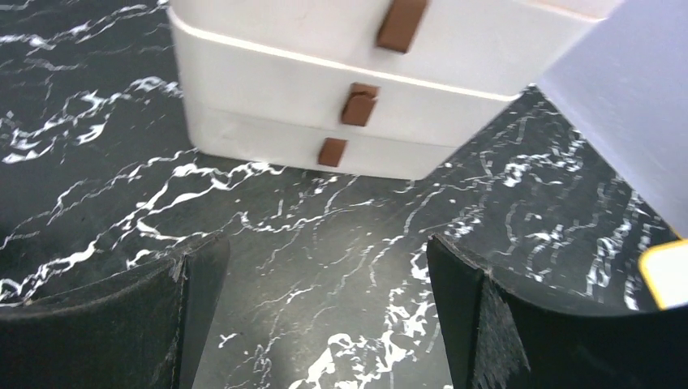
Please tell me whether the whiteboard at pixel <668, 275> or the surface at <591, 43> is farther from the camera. the surface at <591, 43>
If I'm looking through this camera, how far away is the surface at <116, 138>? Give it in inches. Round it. approx. 13 in
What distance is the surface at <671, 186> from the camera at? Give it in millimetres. approx. 513 mm
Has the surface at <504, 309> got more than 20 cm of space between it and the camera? no
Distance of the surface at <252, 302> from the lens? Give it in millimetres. approx. 307 mm
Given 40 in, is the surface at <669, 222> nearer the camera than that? yes
